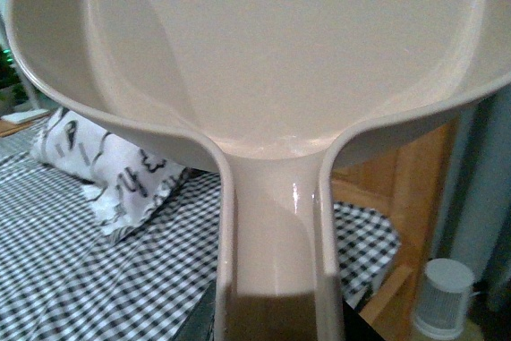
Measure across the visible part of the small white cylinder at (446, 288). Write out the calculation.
True size ~ 30.0 cm
Opposite edges: (434, 338), (454, 261)
Size in the image = sqrt((454 - 434)**2 + (338 - 261)**2) = 80 px
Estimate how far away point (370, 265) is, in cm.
59.4
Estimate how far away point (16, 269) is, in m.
0.626
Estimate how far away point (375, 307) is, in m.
0.577
